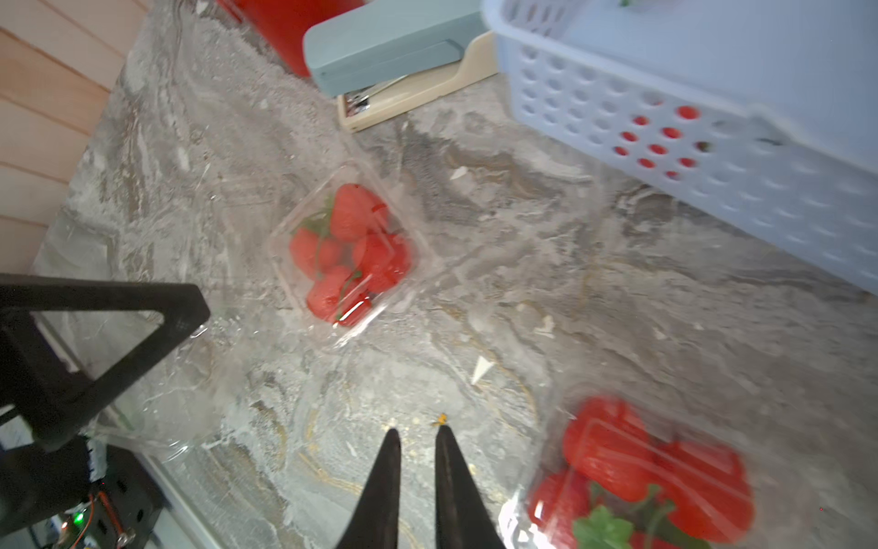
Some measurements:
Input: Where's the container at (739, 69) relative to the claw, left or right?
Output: Right!
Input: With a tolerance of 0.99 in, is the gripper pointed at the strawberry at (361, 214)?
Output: nope
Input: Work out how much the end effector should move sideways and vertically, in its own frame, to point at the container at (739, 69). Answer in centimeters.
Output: It's 18.9 cm right and 10.6 cm up in the gripper's frame.
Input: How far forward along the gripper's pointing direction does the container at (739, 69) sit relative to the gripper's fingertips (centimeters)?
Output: 15.3 cm in the pointing direction.
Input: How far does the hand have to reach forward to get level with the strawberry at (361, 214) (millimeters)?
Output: 142 mm in the pointing direction.
